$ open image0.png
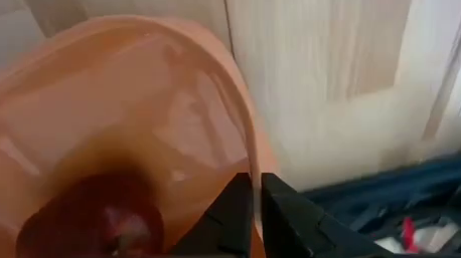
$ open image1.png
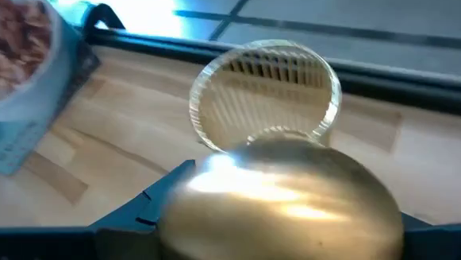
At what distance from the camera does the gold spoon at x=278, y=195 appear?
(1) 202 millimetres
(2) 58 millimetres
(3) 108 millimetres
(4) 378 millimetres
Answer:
2
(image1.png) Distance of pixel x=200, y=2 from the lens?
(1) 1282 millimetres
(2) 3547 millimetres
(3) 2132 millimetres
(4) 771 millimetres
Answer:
3
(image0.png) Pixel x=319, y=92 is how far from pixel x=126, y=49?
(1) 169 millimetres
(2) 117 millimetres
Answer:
2
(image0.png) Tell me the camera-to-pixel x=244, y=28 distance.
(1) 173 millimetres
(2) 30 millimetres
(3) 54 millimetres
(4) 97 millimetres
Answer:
1
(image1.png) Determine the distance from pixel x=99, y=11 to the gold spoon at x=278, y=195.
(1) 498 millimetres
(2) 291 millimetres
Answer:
1
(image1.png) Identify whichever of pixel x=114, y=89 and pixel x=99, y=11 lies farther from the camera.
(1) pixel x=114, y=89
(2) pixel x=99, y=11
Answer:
2
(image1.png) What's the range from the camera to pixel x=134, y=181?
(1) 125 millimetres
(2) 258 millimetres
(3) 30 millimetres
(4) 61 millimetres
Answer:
2
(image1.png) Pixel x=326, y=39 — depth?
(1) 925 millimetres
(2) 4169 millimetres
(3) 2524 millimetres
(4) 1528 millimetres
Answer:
4
